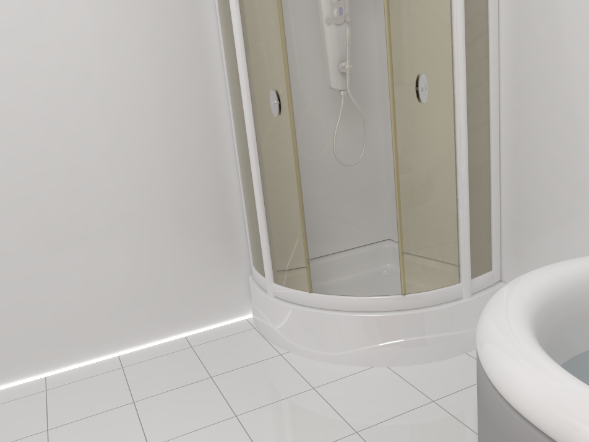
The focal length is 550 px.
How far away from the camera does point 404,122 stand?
6.81 feet

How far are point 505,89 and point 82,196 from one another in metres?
1.87

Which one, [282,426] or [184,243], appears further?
[184,243]

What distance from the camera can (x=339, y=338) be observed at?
92.1 inches

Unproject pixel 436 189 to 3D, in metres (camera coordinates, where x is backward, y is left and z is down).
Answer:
(-2.17, -0.56, -0.13)

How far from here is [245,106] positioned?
234 cm

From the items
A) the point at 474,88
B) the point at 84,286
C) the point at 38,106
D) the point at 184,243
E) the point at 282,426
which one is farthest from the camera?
the point at 184,243

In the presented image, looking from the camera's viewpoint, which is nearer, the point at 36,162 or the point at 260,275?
the point at 36,162

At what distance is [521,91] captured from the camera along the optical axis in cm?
214

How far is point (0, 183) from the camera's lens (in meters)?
2.32

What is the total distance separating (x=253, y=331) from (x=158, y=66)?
1354 millimetres

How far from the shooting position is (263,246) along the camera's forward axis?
2499 mm

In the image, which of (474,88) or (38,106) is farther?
(38,106)

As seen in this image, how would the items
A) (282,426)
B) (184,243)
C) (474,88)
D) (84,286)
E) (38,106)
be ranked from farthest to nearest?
(184,243) > (84,286) > (38,106) > (474,88) > (282,426)

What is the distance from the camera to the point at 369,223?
312cm

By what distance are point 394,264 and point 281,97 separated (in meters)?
1.34

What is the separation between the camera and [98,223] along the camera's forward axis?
2521mm

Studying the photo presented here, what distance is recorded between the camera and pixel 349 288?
290 centimetres

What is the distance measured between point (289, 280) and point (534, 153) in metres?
1.13

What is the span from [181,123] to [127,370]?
3.86 feet

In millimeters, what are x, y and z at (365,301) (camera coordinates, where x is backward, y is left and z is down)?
(-2275, -294, 335)

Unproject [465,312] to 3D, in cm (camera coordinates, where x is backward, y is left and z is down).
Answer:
(-231, -72, 39)

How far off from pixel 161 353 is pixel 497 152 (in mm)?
1782
